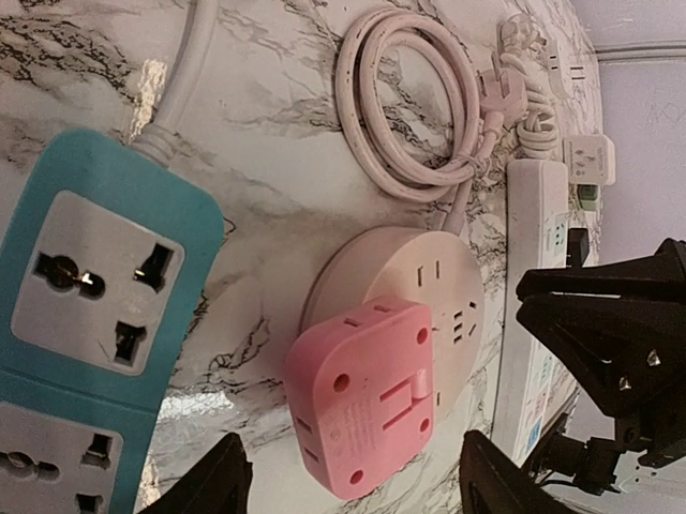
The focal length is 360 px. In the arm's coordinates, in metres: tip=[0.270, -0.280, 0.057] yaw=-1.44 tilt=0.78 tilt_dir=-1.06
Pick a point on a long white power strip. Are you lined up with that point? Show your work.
Long white power strip: at (537, 182)
Where the gripper would land if lowered vertically: (335, 440)
Error right in the picture ≈ 0.204 m
Error up in the picture ≈ 0.084 m
Picture right, in the arm's axes = (cos(yaw), sin(yaw)) = (cos(-1.44), sin(-1.44)) = (0.130, -0.991)
Picture up, in the arm's axes = (-sin(yaw), cos(yaw)) = (0.991, 0.130)
Move = error right × picture right + error up × picture up = 0.204 × (0.130, -0.991) + 0.084 × (0.991, 0.130) = (0.110, -0.191) m
Target = tip + move = (0.270, -0.280) + (0.110, -0.191) = (0.380, -0.471) m
Distance to move = √(0.110² + (-0.191)²) = 0.220 m
Lined up (within 0.02 m)? 0.220 ≥ 0.02, so no
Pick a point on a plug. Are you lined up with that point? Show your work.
Plug: at (501, 86)
Where the gripper would land if lowered vertically: (335, 440)
Error right in the picture ≈ 0.141 m
Error up in the picture ≈ 0.138 m
Picture right, in the arm's axes = (cos(yaw), sin(yaw)) = (cos(-1.44), sin(-1.44)) = (0.130, -0.991)
Picture up, in the arm's axes = (-sin(yaw), cos(yaw)) = (0.991, 0.130)
Move = error right × picture right + error up × picture up = 0.141 × (0.130, -0.991) + 0.138 × (0.991, 0.130) = (0.155, -0.122) m
Target = tip + move = (0.270, -0.280) + (0.155, -0.122) = (0.425, -0.402) m
Distance to move = √(0.155² + (-0.122)²) = 0.197 m
Lined up (within 0.02 m)? 0.197 ≥ 0.02, so no
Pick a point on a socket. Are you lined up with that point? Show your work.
Socket: at (413, 265)
Where the gripper would land if lowered vertically: (335, 440)
Error right in the picture ≈ 0.054 m
Error up in the picture ≈ 0.043 m
Picture right, in the arm's axes = (cos(yaw), sin(yaw)) = (cos(-1.44), sin(-1.44)) = (0.130, -0.991)
Picture up, in the arm's axes = (-sin(yaw), cos(yaw)) = (0.991, 0.130)
Move = error right × picture right + error up × picture up = 0.054 × (0.130, -0.991) + 0.043 × (0.991, 0.130) = (0.050, -0.048) m
Target = tip + move = (0.270, -0.280) + (0.050, -0.048) = (0.320, -0.328) m
Distance to move = √(0.050² + (-0.048)²) = 0.069 m
Lined up (within 0.02 m)? 0.069 ≥ 0.02, so no
